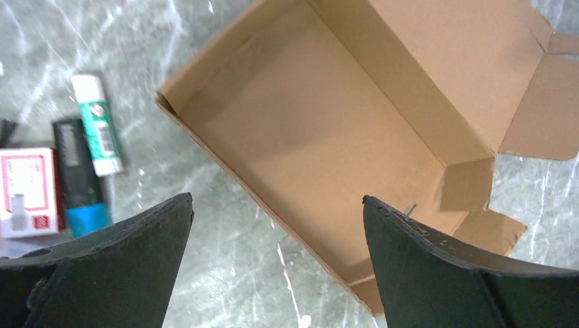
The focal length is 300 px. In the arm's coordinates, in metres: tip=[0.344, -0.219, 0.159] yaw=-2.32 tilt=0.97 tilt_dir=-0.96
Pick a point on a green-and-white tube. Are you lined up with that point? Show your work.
Green-and-white tube: pixel (87, 85)
Spot straight below the gripper: (240, 191)
Gap right in the picture ~ -0.126 m
Gap up in the picture ~ 0.085 m
Picture right, in the arm's axes = (cos(yaw), sin(yaw)) = (cos(-2.32), sin(-2.32)) = (-0.681, -0.732)
Picture up, in the arm's axes = (-sin(yaw), cos(yaw)) = (0.732, -0.681)
Move = gap right * picture right + gap up * picture up = -0.126 * (-0.681, -0.732) + 0.085 * (0.732, -0.681) = (0.148, 0.034) m
Goal = tip + move = (0.344, -0.219) + (0.148, 0.034) = (0.492, -0.185) m
Distance to move = sqrt(0.148**2 + 0.034**2) = 0.152 m
Lined up (within 0.02 m)? 0.152 >= 0.02, so no
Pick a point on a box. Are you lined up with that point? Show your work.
Box: pixel (31, 210)
Spot straight below the gripper: (240, 191)
Gap right in the picture ~ -0.164 m
Gap up in the picture ~ -0.015 m
Picture right, in the arm's axes = (cos(yaw), sin(yaw)) = (cos(-2.32), sin(-2.32)) = (-0.681, -0.732)
Picture up, in the arm's axes = (-sin(yaw), cos(yaw)) = (0.732, -0.681)
Move = gap right * picture right + gap up * picture up = -0.164 * (-0.681, -0.732) + (-0.015) * (0.732, -0.681) = (0.101, 0.130) m
Goal = tip + move = (0.344, -0.219) + (0.101, 0.130) = (0.445, -0.089) m
Distance to move = sqrt(0.101**2 + 0.130**2) = 0.165 m
Lined up (within 0.02 m)? 0.165 >= 0.02, so no
